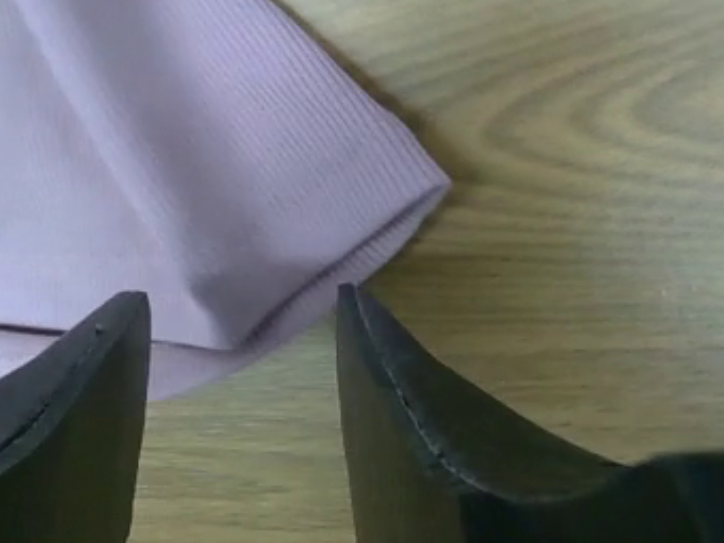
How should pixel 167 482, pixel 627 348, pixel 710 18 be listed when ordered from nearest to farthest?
pixel 710 18, pixel 627 348, pixel 167 482

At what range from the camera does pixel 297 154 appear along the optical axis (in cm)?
16.4

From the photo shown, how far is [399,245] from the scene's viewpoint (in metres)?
0.167

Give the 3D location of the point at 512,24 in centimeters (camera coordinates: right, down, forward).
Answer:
(2.7, -4.5, 15.3)

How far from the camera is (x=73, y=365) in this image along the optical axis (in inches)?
4.06

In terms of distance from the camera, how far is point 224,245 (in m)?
0.170

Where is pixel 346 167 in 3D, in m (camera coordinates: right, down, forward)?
(-0.003, -0.020, 0.163)

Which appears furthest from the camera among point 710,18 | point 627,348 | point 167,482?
point 167,482

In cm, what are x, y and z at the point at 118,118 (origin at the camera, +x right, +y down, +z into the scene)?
(-4.9, -3.1, 16.4)

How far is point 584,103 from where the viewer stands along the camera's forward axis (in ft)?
0.508

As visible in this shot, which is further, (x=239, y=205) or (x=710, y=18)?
(x=239, y=205)

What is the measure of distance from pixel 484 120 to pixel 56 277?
0.099 metres

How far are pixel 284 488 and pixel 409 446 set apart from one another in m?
0.118

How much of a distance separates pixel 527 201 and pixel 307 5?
0.185 ft

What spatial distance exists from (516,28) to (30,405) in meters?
0.108

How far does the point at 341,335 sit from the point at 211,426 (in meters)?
0.062

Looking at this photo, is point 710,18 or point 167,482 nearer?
point 710,18

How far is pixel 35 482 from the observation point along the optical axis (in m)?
0.076

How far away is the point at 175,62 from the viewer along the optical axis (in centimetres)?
16.5

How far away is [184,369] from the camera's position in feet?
0.596

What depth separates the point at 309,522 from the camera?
0.638ft

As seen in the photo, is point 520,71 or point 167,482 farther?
point 167,482
